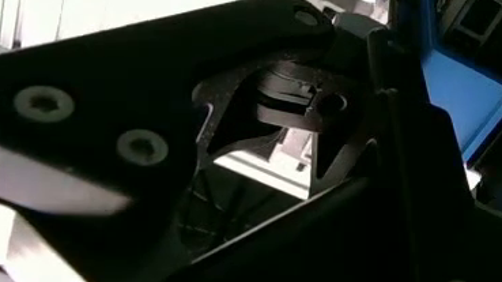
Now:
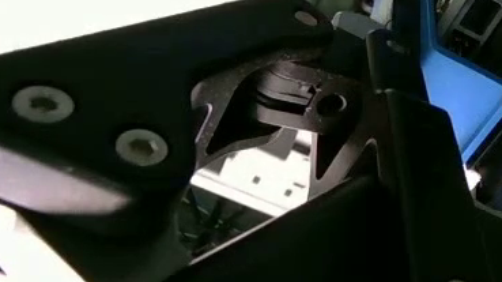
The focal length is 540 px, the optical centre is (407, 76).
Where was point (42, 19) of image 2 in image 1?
out of view
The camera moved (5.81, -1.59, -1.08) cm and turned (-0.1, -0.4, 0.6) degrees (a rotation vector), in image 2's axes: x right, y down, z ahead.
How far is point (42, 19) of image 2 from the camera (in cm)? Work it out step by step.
In image 1: out of view, so can't triangulate
Estimated depth: about 53.3 cm
